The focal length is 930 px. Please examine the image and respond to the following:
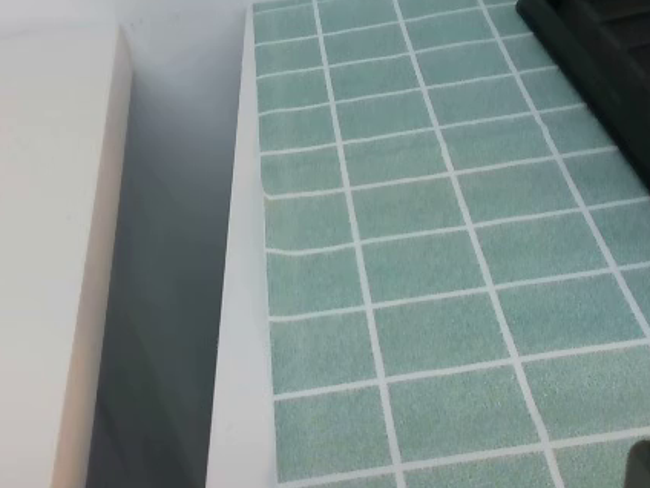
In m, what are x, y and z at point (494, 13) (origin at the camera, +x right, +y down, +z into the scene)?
(0.103, -0.141, 0.573)

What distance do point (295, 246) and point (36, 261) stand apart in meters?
0.12

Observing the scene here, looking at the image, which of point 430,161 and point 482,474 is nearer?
point 482,474

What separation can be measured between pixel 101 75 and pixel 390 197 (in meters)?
0.23

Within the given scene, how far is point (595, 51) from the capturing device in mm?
476

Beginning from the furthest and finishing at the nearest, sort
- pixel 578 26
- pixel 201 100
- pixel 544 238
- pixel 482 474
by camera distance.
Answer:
pixel 201 100 → pixel 578 26 → pixel 544 238 → pixel 482 474

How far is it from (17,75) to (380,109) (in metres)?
0.24

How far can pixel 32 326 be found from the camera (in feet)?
1.30

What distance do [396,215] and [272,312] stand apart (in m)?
0.08

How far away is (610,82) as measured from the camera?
45.2cm

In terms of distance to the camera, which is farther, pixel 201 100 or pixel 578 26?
pixel 201 100

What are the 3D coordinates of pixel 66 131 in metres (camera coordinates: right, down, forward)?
(-0.144, -0.063, 0.528)

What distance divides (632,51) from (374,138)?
5.74 inches

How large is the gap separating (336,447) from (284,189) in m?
0.16

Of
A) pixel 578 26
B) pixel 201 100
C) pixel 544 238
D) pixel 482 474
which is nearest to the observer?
pixel 482 474

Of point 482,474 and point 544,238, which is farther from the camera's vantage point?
point 544,238

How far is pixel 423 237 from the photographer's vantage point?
405 mm

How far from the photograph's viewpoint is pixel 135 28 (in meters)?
0.64

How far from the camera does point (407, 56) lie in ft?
1.78

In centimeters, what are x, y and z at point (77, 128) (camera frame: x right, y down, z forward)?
(-13.9, -6.5, 52.9)

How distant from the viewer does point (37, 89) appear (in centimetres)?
57.2

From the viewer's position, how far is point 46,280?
421 mm

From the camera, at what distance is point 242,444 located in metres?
0.33
